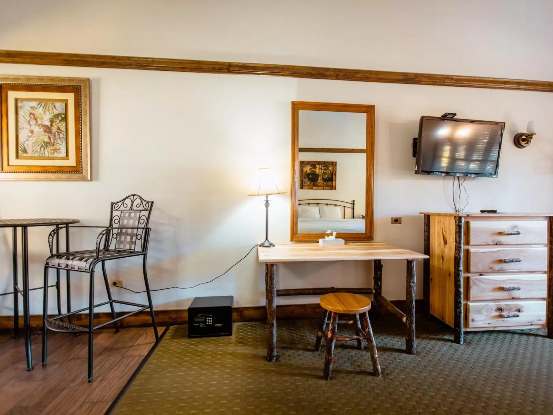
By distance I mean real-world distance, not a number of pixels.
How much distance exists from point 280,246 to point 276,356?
849mm

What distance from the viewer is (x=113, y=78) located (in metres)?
2.27

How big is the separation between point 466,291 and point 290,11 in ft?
9.61

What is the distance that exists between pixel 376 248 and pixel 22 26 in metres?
3.60

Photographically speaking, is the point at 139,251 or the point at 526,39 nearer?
the point at 139,251

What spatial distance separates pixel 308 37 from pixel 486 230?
7.65 ft

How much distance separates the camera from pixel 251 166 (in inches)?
93.2

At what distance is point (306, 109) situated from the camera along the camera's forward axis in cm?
237

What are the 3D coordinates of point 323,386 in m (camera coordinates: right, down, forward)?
(0.29, 1.08, 1.51)

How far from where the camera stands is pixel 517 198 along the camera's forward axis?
103 inches

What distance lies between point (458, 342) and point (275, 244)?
167cm

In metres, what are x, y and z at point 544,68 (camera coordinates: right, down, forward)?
(2.90, -1.49, 2.61)

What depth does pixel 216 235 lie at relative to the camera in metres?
2.36

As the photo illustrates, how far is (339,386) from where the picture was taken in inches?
59.2

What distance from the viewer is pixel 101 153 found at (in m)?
2.27

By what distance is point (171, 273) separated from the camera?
7.67 feet

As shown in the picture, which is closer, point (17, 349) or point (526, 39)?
point (17, 349)

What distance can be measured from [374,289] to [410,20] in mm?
2688

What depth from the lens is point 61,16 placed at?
2240 mm

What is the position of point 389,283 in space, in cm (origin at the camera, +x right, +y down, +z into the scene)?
(116, 78, 252)
